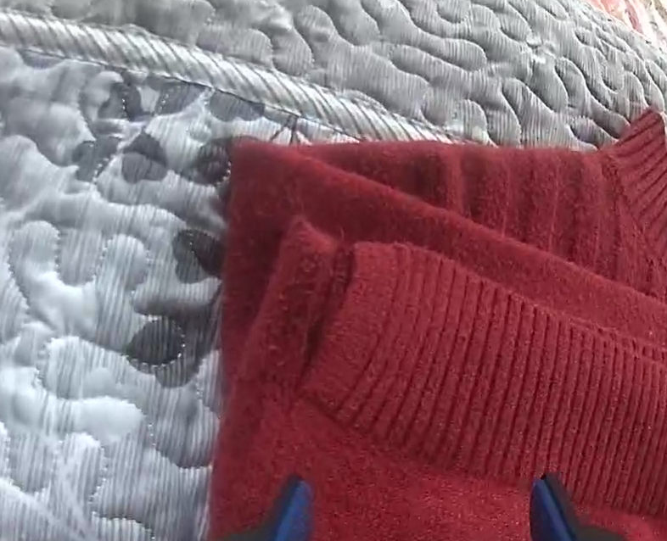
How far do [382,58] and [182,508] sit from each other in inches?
7.54

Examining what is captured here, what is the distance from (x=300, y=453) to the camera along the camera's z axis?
0.479ft

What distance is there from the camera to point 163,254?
0.166m

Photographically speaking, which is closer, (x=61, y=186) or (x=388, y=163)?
(x=61, y=186)

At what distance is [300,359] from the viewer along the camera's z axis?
155mm

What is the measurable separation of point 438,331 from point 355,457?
49mm

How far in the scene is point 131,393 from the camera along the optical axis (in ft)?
0.482

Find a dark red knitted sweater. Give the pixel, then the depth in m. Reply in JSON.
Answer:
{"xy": [507, 369], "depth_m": 0.169}

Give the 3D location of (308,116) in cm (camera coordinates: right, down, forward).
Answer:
(-1.1, -6.0, 19.9)

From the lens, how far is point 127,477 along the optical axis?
0.447ft

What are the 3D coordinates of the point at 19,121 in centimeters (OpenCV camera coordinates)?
(-11.5, -5.8, 16.0)

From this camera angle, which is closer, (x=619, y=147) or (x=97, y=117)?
(x=97, y=117)

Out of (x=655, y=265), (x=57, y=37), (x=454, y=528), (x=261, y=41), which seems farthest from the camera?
(x=655, y=265)

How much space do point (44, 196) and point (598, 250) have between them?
228mm

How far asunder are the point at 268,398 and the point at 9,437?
0.082 meters

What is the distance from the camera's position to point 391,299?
16.7 centimetres

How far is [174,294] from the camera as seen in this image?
0.164 meters

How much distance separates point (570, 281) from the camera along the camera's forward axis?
202 mm
